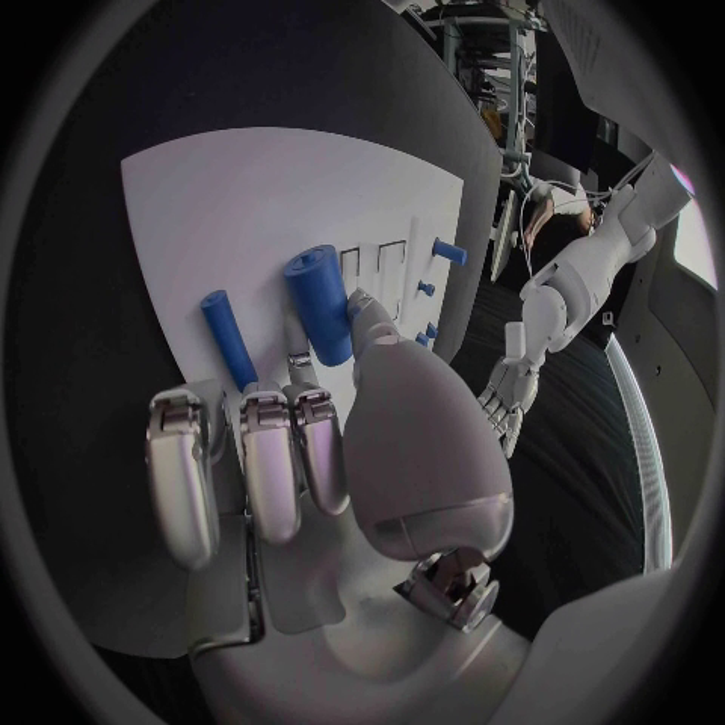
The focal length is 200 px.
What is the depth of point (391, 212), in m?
0.171
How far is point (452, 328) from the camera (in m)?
0.538
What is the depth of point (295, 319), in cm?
13.4
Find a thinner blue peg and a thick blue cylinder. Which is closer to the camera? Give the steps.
Thinner blue peg: at (230, 340), depth ≈ 9.7 cm
Thick blue cylinder: at (319, 301), depth ≈ 11.7 cm
Compare the depths: 9.7 < 11.7
Closer to the camera: thinner blue peg
